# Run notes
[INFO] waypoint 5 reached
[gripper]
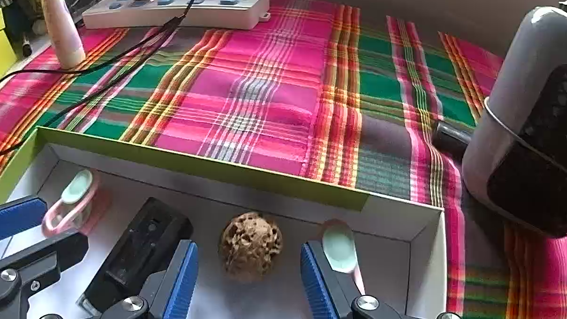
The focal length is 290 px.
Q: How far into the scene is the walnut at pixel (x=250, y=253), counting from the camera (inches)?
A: 4.4
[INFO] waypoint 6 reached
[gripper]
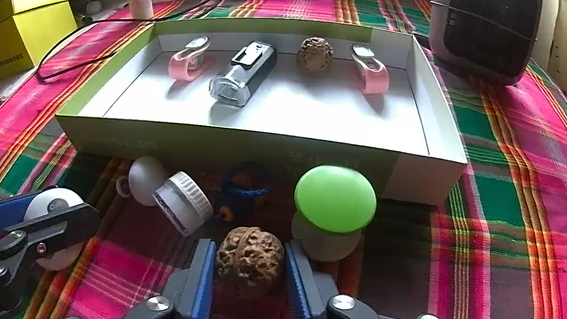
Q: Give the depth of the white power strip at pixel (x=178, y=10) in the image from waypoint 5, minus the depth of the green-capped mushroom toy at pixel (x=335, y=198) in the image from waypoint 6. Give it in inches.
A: 6.7
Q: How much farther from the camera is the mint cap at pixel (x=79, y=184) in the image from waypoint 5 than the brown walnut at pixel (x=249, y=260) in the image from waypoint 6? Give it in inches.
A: 1.4
